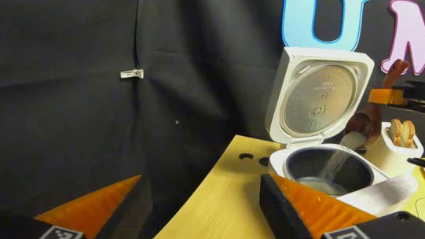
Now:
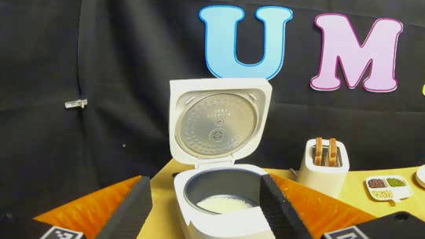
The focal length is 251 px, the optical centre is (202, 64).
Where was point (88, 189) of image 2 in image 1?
[131, 169]
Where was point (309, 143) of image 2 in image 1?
[384, 125]
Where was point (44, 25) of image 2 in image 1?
out of view
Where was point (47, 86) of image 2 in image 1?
[102, 53]
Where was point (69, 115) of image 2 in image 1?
[123, 86]
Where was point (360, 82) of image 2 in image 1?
[424, 70]
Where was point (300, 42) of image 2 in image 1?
[375, 23]
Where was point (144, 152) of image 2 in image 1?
[199, 132]
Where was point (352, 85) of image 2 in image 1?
[417, 71]
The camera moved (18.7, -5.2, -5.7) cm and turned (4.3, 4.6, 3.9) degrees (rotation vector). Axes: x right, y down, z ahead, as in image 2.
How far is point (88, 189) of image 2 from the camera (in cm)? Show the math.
In image 1: (131, 169)
Lens distortion: too large to triangulate
Estimated depth ≈ 92.7 cm
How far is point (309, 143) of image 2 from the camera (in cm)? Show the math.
In image 1: (384, 125)
Lens distortion: too large to triangulate
Estimated depth ≈ 69.9 cm
